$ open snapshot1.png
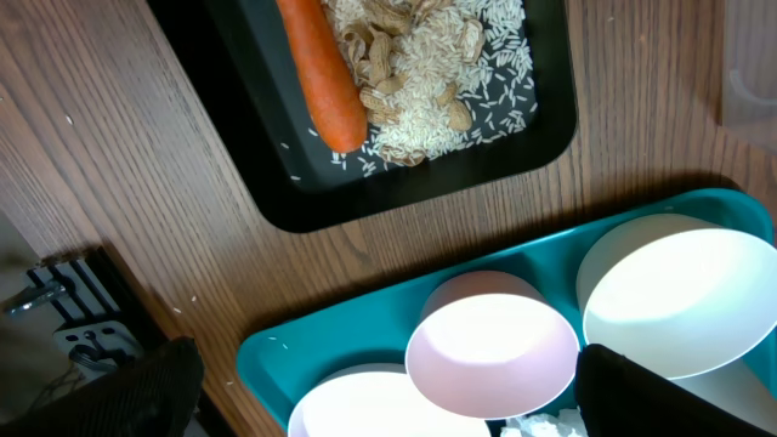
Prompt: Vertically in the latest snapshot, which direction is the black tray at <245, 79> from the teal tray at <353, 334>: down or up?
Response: up

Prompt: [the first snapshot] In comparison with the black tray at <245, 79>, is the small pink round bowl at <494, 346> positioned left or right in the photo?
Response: right

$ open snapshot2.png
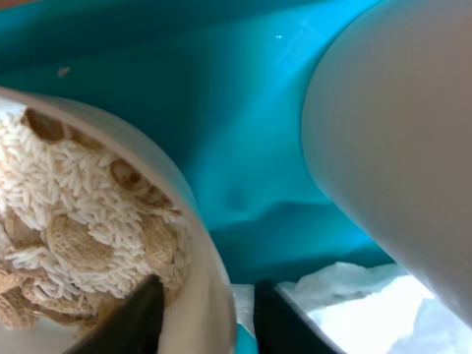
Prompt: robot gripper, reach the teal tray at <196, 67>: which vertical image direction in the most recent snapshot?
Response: up

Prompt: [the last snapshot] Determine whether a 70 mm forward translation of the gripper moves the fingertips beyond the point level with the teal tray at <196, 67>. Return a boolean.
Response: true

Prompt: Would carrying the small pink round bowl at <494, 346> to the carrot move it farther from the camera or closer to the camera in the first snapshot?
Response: closer

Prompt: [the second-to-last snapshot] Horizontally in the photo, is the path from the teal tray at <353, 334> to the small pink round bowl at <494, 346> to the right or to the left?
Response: right

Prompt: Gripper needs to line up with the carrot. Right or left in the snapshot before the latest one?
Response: left

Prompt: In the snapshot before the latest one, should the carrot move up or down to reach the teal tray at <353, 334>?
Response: down

